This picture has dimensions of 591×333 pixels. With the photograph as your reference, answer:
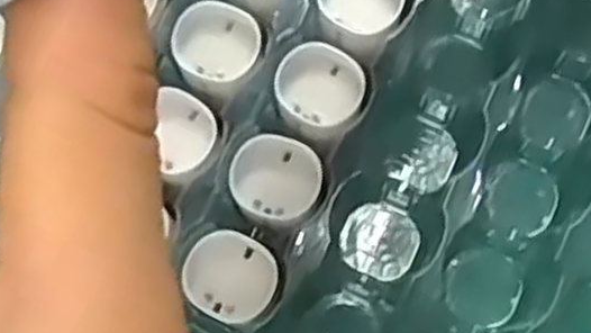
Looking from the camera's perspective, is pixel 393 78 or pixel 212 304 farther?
pixel 393 78

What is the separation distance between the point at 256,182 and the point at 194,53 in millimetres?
53

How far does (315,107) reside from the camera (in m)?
0.310

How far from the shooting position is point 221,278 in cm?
29.6

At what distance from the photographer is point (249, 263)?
296mm

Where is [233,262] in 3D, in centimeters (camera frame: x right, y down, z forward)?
(-2.1, 3.3, 29.7)

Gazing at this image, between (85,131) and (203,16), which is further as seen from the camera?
(203,16)

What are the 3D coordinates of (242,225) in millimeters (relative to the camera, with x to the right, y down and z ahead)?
(-18, 20, 299)

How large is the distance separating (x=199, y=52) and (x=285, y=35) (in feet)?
0.109

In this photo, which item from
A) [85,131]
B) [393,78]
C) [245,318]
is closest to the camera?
[85,131]

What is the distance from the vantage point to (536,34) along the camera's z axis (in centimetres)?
34.1

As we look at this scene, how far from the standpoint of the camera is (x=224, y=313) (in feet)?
0.962

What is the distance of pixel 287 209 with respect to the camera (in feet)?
0.990

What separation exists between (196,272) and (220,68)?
74 mm

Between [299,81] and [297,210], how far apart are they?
0.157 feet

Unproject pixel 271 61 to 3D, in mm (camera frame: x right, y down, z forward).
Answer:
(-8, -37, 305)

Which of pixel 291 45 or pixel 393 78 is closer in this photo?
pixel 291 45

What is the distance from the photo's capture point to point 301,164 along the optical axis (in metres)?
0.306

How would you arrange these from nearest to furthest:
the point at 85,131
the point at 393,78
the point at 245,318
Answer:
the point at 85,131 < the point at 245,318 < the point at 393,78

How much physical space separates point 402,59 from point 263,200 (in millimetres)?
84

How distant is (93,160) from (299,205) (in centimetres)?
20.7

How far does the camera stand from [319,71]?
31.4cm

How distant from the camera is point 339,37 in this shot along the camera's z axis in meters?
0.306
